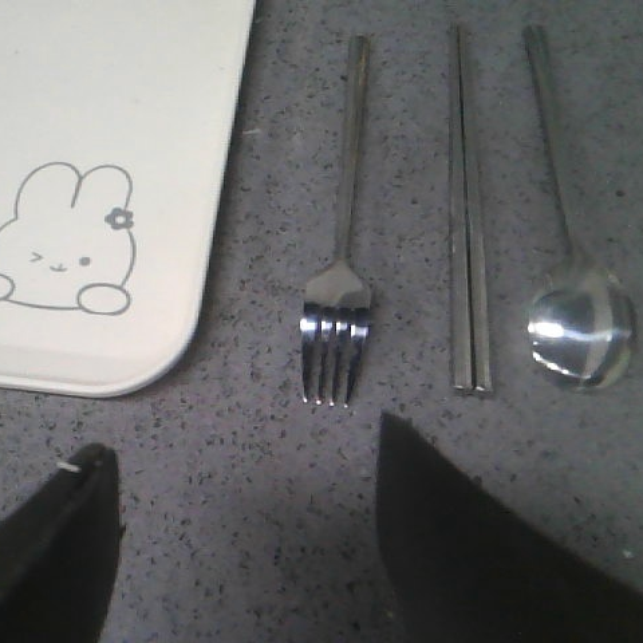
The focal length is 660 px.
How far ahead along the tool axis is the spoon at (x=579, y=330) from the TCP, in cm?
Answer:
12.4 centimeters
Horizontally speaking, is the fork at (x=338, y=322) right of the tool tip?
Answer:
Yep
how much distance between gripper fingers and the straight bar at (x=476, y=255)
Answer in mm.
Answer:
173 millimeters
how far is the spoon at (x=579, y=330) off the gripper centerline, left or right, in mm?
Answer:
119 millimeters right
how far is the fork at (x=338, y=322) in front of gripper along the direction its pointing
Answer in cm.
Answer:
12.2 centimeters
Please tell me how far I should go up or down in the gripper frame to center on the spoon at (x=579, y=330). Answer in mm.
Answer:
21 millimeters down
